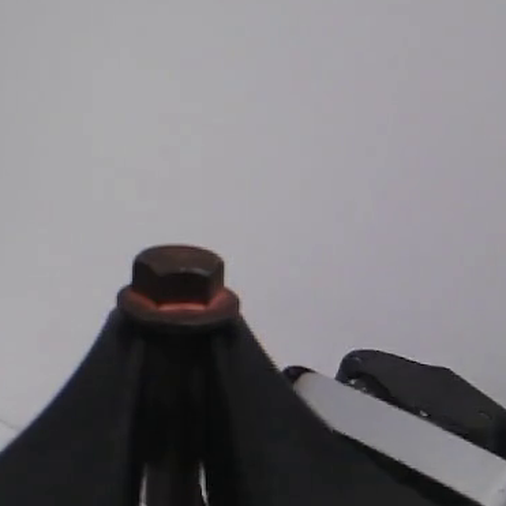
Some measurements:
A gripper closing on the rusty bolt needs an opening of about 0.6 inches.
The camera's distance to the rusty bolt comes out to 4.1 inches.
